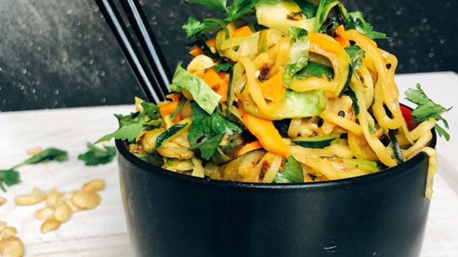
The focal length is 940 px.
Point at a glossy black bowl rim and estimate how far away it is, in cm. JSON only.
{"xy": [271, 185], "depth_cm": 32.2}
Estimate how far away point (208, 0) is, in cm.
37.7
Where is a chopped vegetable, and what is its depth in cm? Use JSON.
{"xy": [297, 54], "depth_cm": 34.6}
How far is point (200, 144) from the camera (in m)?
0.350
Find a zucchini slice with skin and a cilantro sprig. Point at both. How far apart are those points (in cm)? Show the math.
Zucchini slice with skin: pixel (317, 141), depth ~ 34.5 cm
Cilantro sprig: pixel (135, 123), depth ~ 38.0 cm
Offset across the image ~ 7.0 cm
Depth offset = 38.0 - 34.5 = 3.5 cm
Total distance = sqrt(offset across the image**2 + depth offset**2) = sqrt(7.0**2 + 3.5**2) = 7.8 cm
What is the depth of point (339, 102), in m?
0.353
